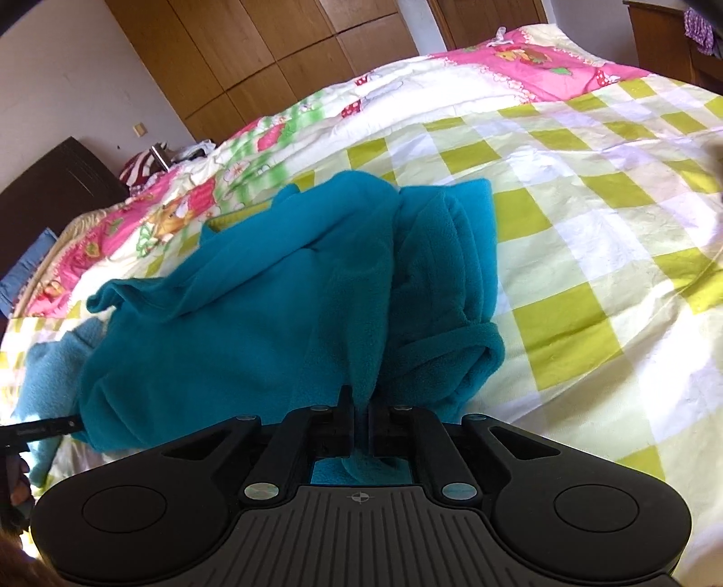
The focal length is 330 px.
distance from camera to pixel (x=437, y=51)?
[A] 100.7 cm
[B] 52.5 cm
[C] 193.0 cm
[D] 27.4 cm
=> [C] 193.0 cm
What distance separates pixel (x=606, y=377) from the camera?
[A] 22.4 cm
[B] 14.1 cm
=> [B] 14.1 cm
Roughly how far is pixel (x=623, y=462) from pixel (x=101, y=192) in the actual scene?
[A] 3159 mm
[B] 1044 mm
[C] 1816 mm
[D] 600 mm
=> [C] 1816 mm
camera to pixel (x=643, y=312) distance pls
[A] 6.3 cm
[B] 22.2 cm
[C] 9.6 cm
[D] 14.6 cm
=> [D] 14.6 cm
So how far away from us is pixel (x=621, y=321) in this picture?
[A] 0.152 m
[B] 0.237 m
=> [A] 0.152 m
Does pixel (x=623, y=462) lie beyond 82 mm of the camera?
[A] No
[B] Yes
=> [B] Yes
